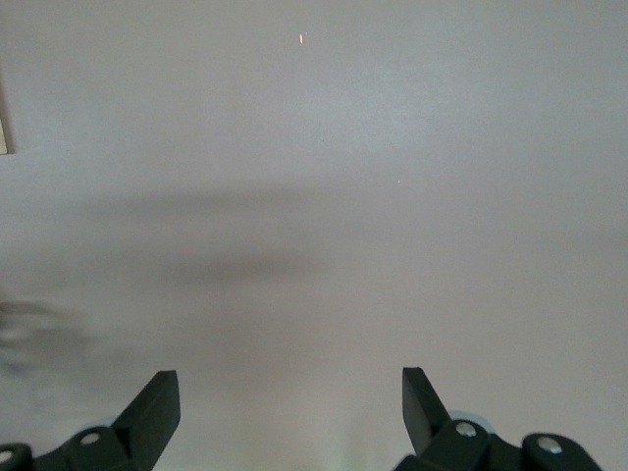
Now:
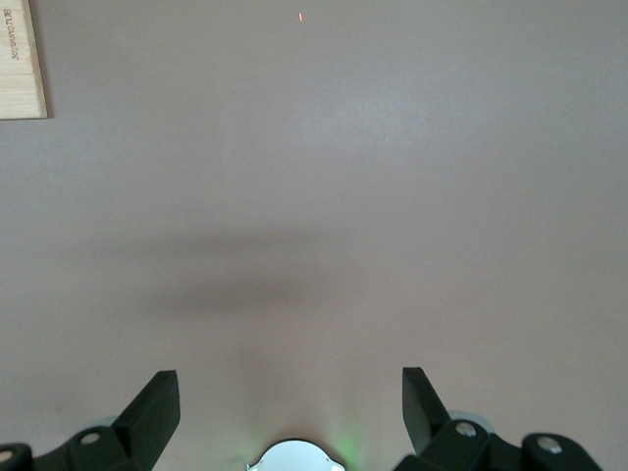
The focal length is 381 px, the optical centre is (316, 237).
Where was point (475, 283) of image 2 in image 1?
[492, 336]
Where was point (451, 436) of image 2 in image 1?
on the gripper
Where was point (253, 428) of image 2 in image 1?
out of view
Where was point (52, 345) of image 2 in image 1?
[23, 400]
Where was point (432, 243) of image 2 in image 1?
[445, 294]
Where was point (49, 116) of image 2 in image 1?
[9, 151]
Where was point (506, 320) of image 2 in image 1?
[524, 375]
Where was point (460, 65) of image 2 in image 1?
[484, 97]
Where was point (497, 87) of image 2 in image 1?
[525, 123]
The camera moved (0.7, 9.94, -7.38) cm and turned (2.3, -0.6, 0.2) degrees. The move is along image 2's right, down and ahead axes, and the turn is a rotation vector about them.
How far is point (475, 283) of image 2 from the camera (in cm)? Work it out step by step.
Match in image 1: (492, 336)
Lens distortion: small
With the camera's turn undone = (492, 336) rotated by (-2.3, 0.6, -0.2) degrees = (499, 352)
Parallax in y = 352 - 283 = 69 px
Pixels from centre = 352 - 237 = 115 px
Depth = (focal length * move down - pixels from centre * move ahead) / parallax = (381 * 9.94 - 115 * (-7.38)) / 69 = (3787.14 - (-848.7)) / 69 = 4635.84 / 69 = 67.2 cm
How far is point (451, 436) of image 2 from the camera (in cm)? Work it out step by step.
Match in image 1: it moves with the camera, so can't triangulate
Estimated depth ~ 10.2 cm
